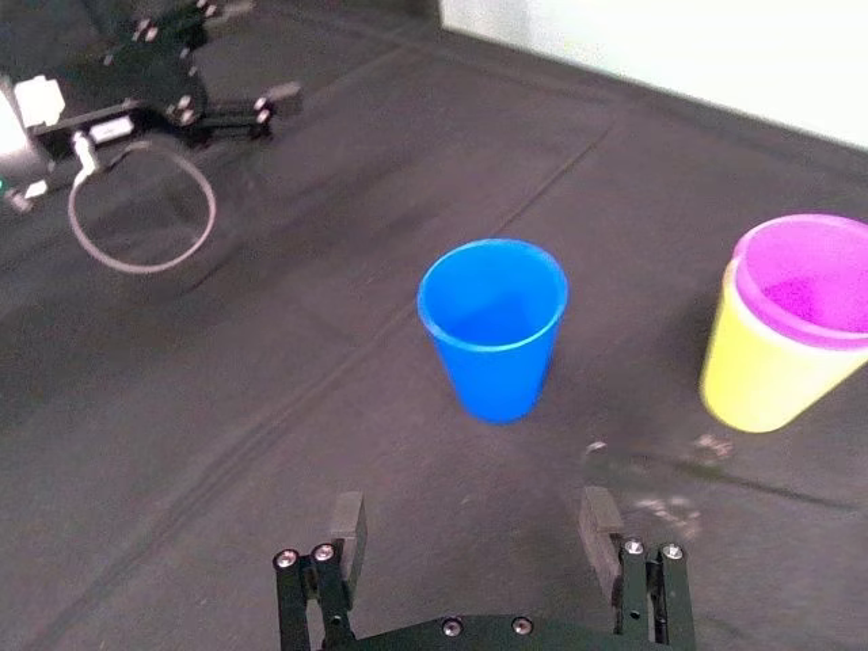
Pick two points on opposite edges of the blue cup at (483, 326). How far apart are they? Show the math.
Real span ≈ 8.5 cm
Edges: (462, 401), (508, 241)
Span in the image = sqrt((508 - 462)^2 + (401 - 241)^2) = 166 px
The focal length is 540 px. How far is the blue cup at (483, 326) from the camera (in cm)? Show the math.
Depth = focal length * real span / span in the image = 540 * 8.5 / 166 = 27.7 cm
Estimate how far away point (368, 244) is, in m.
0.387
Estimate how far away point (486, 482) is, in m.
0.269
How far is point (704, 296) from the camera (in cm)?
32.2
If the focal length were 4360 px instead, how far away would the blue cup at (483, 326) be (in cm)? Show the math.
Depth = focal length * real span / span in the image = 4360 * 8.5 / 166 = 223.3 cm
